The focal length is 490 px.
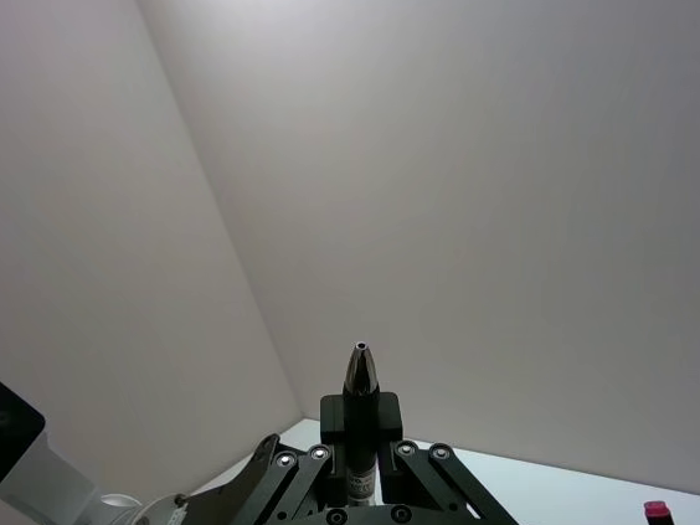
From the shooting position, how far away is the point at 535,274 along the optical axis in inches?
20.71

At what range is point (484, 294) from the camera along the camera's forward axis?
0.585 metres

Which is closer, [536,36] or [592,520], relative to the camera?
[536,36]

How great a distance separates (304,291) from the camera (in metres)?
0.862

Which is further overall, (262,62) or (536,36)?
(262,62)

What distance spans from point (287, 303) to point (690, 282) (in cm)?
65.4

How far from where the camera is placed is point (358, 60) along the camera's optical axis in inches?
23.06

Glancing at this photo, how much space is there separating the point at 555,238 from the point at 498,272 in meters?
0.084

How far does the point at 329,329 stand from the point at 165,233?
1.049 feet

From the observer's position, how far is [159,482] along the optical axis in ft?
2.568

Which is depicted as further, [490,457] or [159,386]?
[159,386]

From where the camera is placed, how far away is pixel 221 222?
0.887 metres

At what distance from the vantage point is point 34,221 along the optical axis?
68.0 cm

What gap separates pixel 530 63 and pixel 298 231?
0.456 m

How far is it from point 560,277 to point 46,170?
2.285ft

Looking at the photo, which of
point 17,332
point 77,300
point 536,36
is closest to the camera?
point 536,36

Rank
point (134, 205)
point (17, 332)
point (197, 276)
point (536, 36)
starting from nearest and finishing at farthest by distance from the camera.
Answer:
point (536, 36) → point (17, 332) → point (134, 205) → point (197, 276)

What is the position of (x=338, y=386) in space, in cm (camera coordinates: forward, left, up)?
(90.4, 2.2, -23.0)

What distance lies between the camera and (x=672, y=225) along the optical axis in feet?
1.361

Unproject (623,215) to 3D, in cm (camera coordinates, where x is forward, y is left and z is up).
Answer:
(44.0, -24.7, 4.3)

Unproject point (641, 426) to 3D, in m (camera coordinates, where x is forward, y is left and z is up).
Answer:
(0.503, -0.301, -0.170)

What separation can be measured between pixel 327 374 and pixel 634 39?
71.0 cm

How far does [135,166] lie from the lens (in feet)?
2.567
